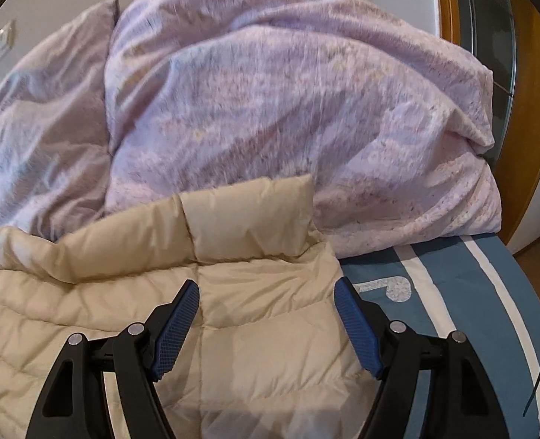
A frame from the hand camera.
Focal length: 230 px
What's the camera's distance to the spot at <189, 204>? Roughly is fine.
0.14 meters, roughly.
i need the depth for the spot at <208, 160>
Roughly is fine.
I'd say 0.19 meters.
Distance from the spot at <189, 204> to the spot at <131, 143>? Roughly is fine.
roughly 0.15 meters
In this photo, does the spot at <366, 179> lie less than 0.092 meters from the point the shot was taken from? (yes/no)
no
Could you estimate how far the spot at <193, 219> is from the camera? Roughly is fine.
I'd say 0.14 meters.
What's the distance to the spot at <440, 147> from the camera position? Roughly is fine.
Maybe 0.17 meters.
